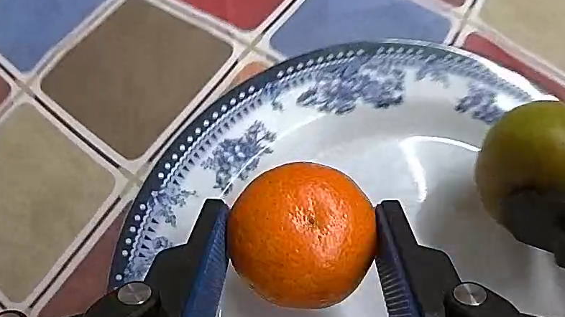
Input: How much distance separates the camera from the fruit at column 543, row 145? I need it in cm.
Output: About 12.1 cm.
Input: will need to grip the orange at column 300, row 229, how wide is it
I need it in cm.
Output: Somewhere near 3.6 cm.
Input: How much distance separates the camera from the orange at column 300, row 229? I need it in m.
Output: About 0.096 m.
